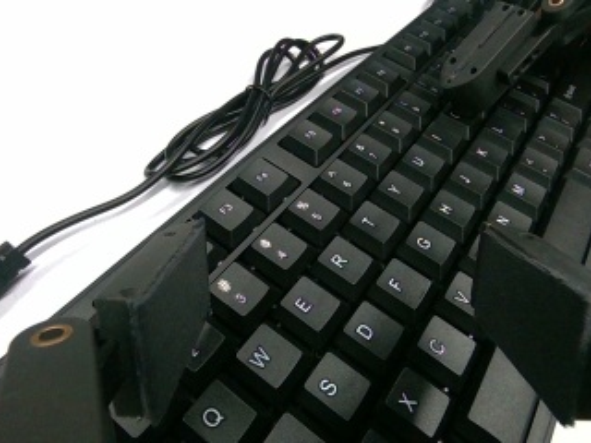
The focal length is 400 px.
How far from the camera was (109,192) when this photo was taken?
0.534 ft

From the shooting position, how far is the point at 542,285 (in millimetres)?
71

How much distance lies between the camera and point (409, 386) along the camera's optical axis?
106 mm

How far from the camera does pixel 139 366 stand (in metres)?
0.065

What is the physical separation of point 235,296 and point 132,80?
14.6cm

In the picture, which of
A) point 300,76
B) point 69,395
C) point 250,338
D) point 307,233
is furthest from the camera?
point 300,76

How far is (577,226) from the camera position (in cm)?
14.4

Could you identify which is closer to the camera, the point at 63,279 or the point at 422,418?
the point at 422,418

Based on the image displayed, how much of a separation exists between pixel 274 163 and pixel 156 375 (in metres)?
0.098

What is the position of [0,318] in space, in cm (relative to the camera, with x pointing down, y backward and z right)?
(3.1, -13.0, -9.4)

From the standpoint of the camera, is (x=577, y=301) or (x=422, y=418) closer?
(x=577, y=301)

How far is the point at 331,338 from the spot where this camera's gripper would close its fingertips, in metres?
0.028

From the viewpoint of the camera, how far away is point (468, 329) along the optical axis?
118mm

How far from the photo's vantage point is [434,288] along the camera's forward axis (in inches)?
5.00

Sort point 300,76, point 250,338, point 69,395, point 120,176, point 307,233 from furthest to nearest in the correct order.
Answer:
point 300,76 > point 120,176 > point 307,233 > point 250,338 > point 69,395

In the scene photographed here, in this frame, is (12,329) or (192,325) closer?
(192,325)

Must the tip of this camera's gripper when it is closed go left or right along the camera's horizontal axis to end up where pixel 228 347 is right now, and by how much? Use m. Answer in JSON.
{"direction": "left", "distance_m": 0.031}

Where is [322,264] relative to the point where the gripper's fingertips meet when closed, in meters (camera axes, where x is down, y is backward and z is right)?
(0.006, -0.012, -0.004)

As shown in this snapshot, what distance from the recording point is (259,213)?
0.449 feet

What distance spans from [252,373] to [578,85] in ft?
0.696

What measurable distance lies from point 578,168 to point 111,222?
0.189 meters

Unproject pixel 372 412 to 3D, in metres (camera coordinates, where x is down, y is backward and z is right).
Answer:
(0.051, -0.107, 0.021)

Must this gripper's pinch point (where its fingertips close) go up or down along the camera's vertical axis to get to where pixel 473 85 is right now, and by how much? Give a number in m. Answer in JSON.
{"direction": "up", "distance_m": 0.063}

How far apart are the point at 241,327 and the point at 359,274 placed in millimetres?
39

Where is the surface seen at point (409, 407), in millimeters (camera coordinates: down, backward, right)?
(48, -103, 30)

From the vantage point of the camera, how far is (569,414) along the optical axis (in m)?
0.066

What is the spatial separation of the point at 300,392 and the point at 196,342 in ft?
0.100
